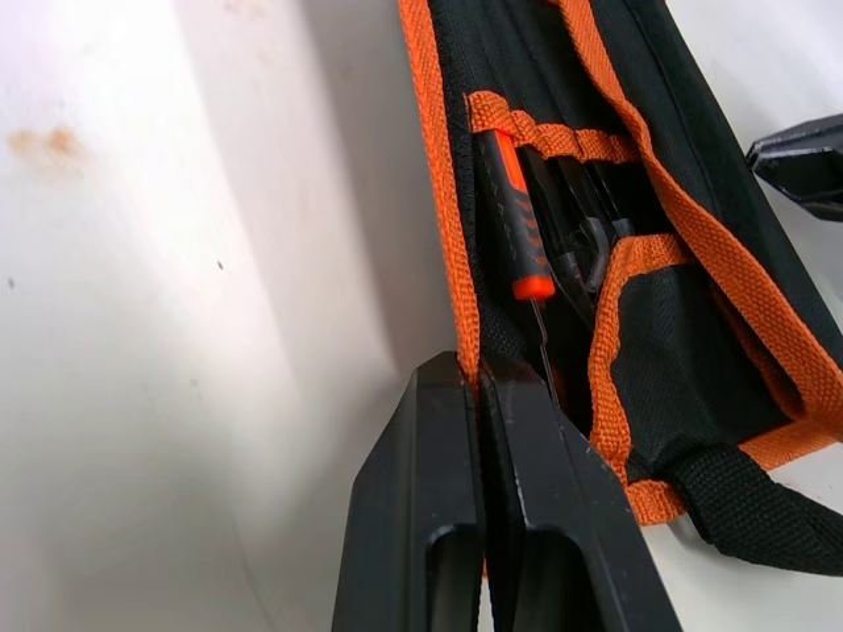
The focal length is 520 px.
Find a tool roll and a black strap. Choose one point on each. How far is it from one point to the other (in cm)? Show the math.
Tool roll: pixel (589, 171), depth: about 13.4 cm
Black strap: pixel (756, 520), depth: about 11.0 cm
Gap in the image plane: about 8.6 cm
Depth gap = 13.4 - 11.0 = 2.4 cm
Total distance = sqrt(gap in the image plane^2 + depth gap^2) = sqrt(8.6^2 + 2.4^2) = 8.9 cm
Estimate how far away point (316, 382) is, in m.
0.095
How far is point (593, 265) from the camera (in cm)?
11.8
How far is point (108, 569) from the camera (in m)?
0.075
